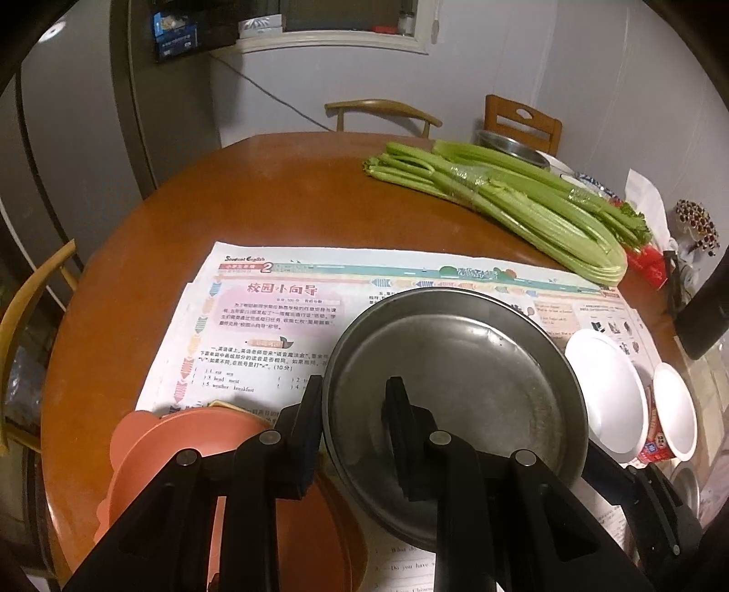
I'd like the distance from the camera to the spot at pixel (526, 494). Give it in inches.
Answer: 2.0 in
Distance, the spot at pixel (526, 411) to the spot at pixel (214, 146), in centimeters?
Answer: 137.5 cm
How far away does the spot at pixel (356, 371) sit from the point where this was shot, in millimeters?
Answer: 135 mm
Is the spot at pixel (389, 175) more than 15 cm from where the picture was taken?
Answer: Yes
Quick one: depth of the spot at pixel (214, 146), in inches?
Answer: 38.3 in
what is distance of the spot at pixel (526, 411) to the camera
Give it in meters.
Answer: 0.127 m
